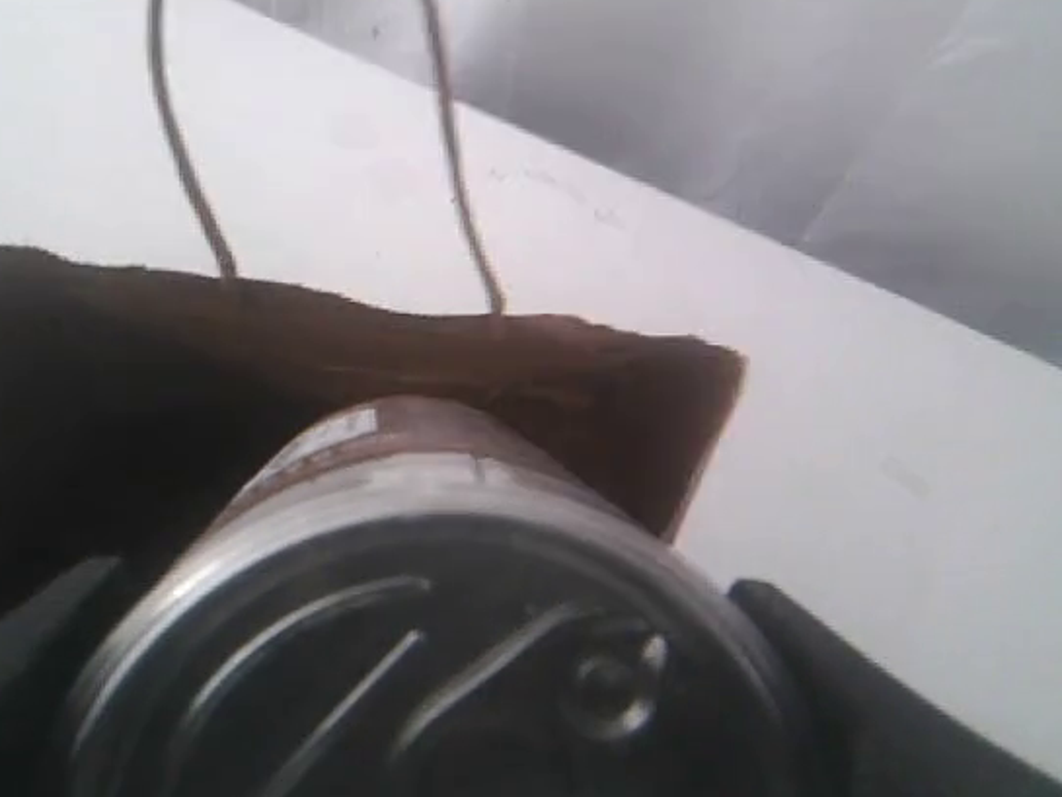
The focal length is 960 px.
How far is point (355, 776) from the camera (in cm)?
8.6
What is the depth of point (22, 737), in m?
0.083
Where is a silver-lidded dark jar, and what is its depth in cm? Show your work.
Location: (439, 731)
Edge pixels: (96, 654), (772, 654)
Size in the image = 772 - 96 = 676 px
Actual size: about 6.4 cm
Distance from the camera = focal length * actual size / size in the image = 960 * 6.4 / 676 = 9.1 cm
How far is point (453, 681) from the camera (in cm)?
8.8
